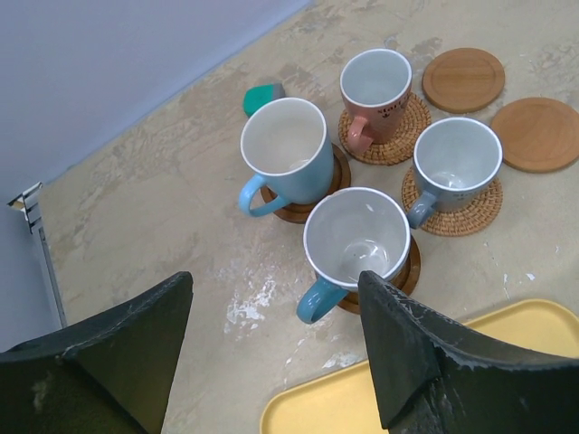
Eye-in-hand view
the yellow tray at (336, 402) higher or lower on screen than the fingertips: lower
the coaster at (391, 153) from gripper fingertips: 30.2 centimeters
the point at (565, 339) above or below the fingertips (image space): below
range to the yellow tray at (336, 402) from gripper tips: 24.8 centimeters
